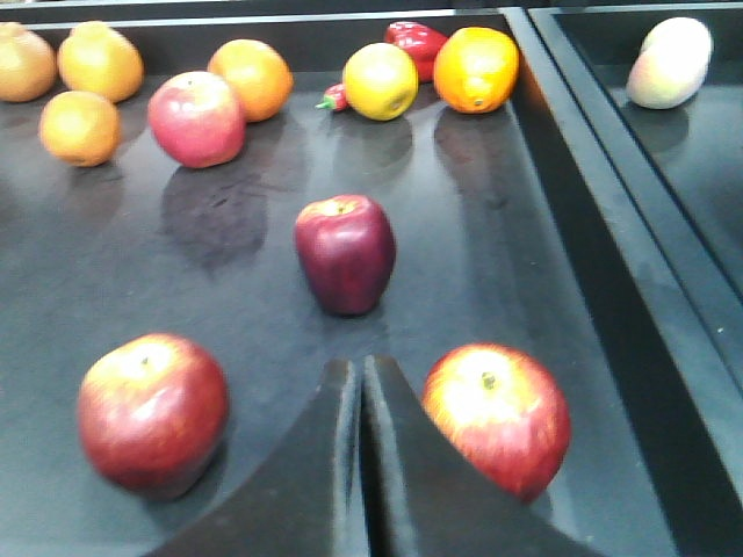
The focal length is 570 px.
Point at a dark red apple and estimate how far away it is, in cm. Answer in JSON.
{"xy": [345, 254], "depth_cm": 39.2}
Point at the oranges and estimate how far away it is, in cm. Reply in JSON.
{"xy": [253, 78], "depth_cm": 65.4}
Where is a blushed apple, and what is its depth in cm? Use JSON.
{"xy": [498, 416], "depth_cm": 27.5}
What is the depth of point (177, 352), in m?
0.314
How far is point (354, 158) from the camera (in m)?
0.626
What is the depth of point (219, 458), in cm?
34.8
